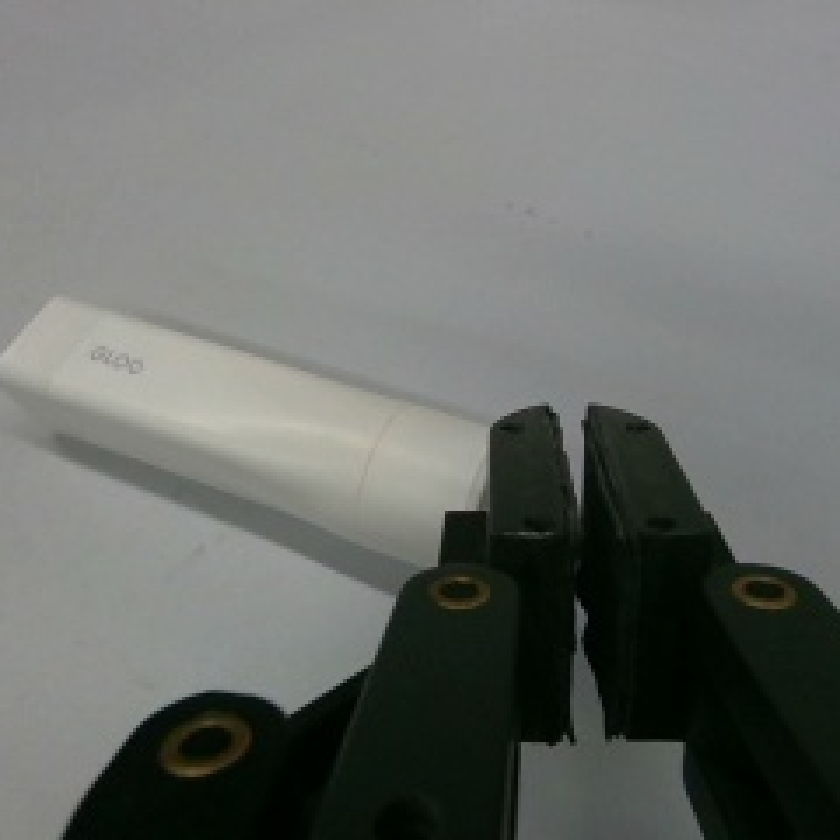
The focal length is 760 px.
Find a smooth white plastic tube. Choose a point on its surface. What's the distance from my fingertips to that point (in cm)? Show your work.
Where the fingertips would meet: at (563, 463), depth ≈ 11.2 cm
Smooth white plastic tube: at (362, 463), depth ≈ 11.6 cm
Ahead = object depth - fingertip depth = 11.6 - 11.2 = 0.4 cm
Right of the fingertips ≈ -3.0 cm
Down from the fingertips ≈ 0.0 cm
Total distance = √(ahead² + right² + down²) = √(0.4² + (-3.0)² + 0.0²) = 3.0 cm
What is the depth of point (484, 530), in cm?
8.4
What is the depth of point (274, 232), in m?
0.169
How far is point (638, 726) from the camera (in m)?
0.076
